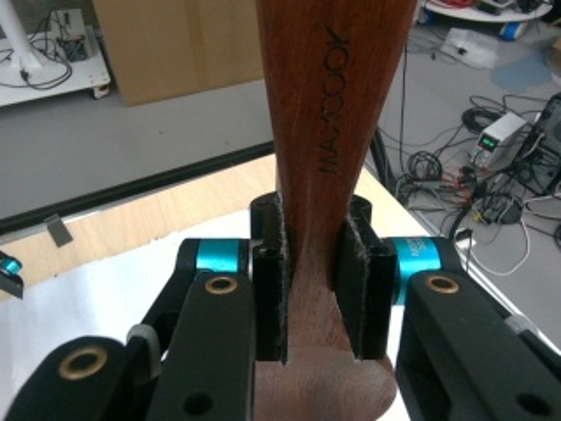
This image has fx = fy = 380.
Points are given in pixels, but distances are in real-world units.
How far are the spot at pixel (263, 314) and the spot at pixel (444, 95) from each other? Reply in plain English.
Measured in 3D, the distance from the spot at pixel (263, 314) to the spot at pixel (444, 95) is 2.11 m.
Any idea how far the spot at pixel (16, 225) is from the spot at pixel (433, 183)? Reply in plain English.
The 3D distance between the spot at pixel (16, 225) and the spot at pixel (433, 183) comes to 1.50 m.
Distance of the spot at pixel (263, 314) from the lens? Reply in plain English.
The spot at pixel (263, 314) lies at roughly 0.08 m from the camera.
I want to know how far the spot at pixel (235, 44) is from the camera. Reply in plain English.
The distance between the lens and the spot at pixel (235, 44) is 1.75 m.
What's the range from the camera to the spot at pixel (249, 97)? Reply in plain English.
In this image, the depth of the spot at pixel (249, 97) is roughly 1.84 m.
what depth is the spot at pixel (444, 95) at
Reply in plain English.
The spot at pixel (444, 95) sits 1.93 m from the camera.
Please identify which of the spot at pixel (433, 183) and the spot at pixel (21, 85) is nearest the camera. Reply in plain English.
Out of the spot at pixel (433, 183) and the spot at pixel (21, 85), closest to the camera is the spot at pixel (433, 183).
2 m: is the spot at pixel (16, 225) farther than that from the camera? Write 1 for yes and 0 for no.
0
